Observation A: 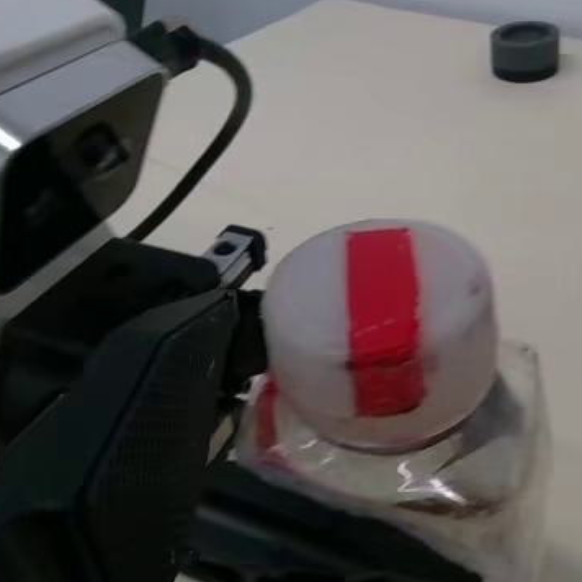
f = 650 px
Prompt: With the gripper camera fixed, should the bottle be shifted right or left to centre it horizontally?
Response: left

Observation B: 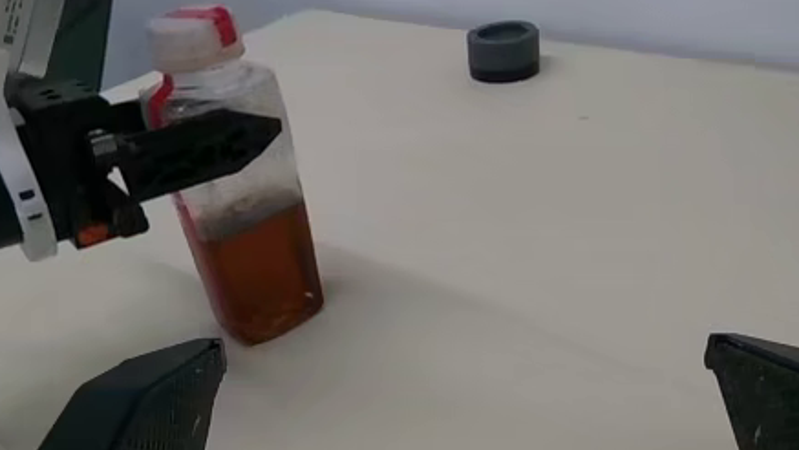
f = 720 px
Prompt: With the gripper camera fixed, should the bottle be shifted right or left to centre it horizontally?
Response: right

